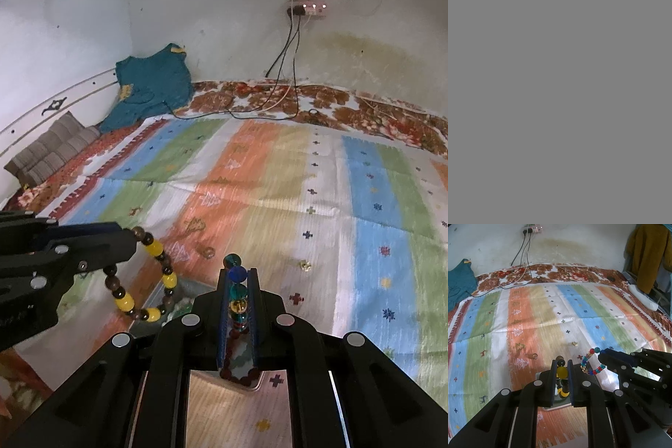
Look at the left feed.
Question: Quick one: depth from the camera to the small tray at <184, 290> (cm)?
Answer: 24.1 centimeters.

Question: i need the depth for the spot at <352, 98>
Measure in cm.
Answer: 72.5 centimeters.

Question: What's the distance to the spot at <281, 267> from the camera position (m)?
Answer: 0.320 meters.

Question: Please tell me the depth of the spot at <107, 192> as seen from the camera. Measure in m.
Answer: 0.499 meters.

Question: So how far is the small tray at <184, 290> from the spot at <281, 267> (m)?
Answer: 0.152 meters.

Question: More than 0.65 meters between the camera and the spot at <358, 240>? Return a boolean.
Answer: False

